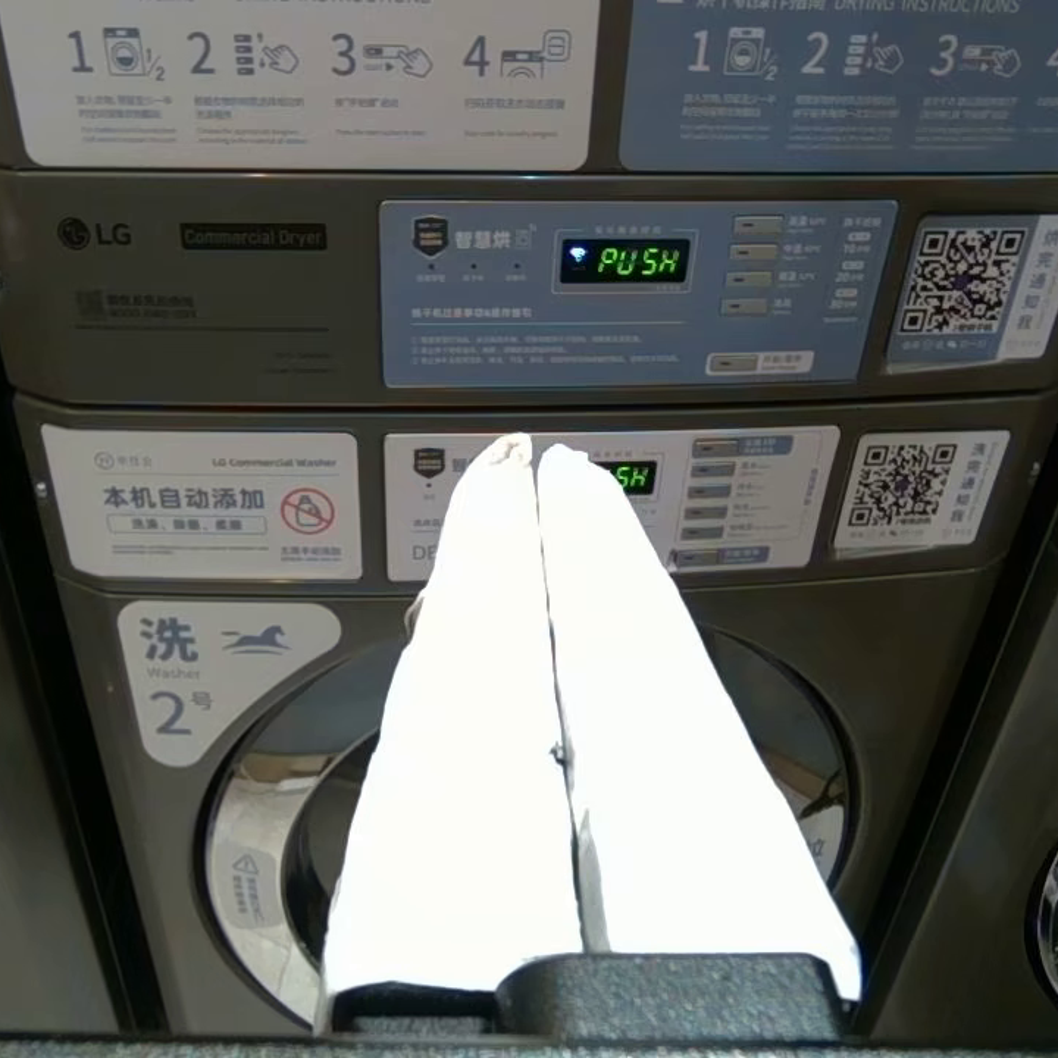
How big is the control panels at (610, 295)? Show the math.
Real span ≈ 28.3 cm
Edge pixels: (379, 296), (879, 294)
Span in the image = √((879 - 379)² + (296 - 294)²) = 500 px
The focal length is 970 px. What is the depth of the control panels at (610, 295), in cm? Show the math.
Depth = focal length × real span / span in the image = 970 × 28.3 / 500 = 54.9 cm
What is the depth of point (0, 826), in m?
0.758
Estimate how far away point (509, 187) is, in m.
0.501
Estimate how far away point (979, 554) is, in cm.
66.5
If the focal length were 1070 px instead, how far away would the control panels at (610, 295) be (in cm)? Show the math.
Depth = focal length × real span / span in the image = 1070 × 28.3 / 500 = 60.6 cm
